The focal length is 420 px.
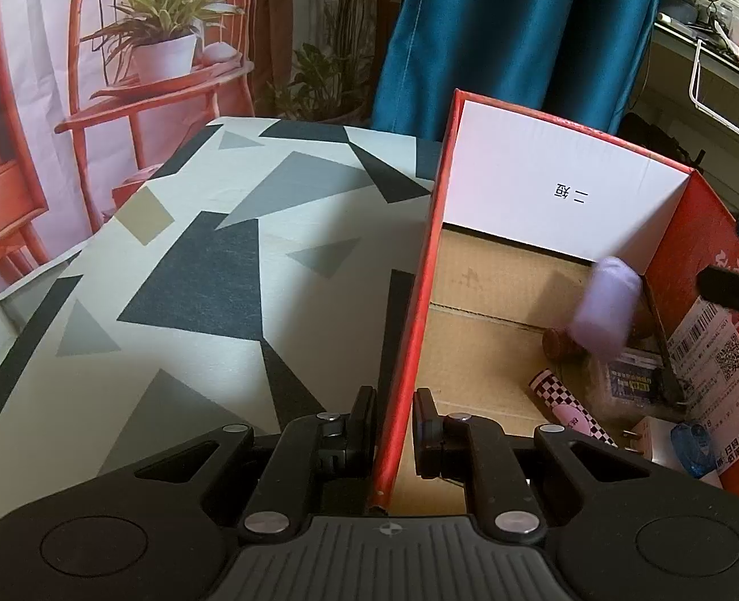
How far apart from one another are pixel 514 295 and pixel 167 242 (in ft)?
0.893

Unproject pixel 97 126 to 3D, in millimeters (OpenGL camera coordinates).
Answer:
(-556, 345, -676)

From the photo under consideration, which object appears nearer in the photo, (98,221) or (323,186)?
(323,186)

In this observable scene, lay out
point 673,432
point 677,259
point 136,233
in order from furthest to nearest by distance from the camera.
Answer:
point 136,233
point 677,259
point 673,432

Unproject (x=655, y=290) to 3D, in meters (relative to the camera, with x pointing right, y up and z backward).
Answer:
(0.237, 0.007, -0.297)

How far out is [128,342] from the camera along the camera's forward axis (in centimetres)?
24.1

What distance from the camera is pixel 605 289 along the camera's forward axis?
255 millimetres

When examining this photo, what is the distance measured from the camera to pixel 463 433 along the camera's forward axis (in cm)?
9.7

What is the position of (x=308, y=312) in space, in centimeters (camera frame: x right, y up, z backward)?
(-4.0, -0.8, -27.6)

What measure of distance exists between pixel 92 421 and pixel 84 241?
77.2cm

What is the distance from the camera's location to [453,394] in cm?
24.3

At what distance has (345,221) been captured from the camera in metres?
0.350

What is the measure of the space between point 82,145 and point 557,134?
84.6 centimetres

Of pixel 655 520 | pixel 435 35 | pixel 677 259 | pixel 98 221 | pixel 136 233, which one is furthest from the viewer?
pixel 98 221

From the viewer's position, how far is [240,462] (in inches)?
3.23

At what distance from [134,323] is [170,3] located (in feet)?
2.477

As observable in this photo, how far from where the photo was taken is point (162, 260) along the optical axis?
0.975 feet

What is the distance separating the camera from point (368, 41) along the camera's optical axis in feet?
3.219

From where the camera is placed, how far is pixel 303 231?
1.097 ft

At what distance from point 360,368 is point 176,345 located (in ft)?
0.380

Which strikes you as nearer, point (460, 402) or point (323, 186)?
point (460, 402)

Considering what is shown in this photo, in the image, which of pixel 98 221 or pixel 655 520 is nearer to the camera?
pixel 655 520

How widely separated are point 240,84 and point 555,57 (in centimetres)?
74.7
